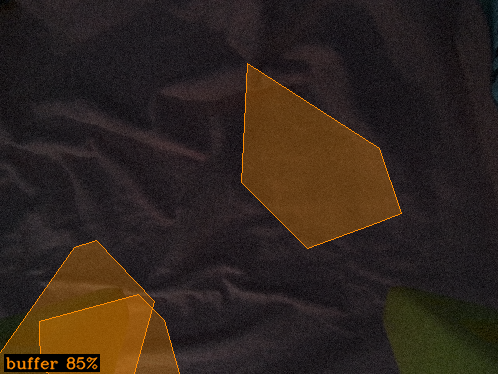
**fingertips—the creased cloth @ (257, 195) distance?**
5.4 inches

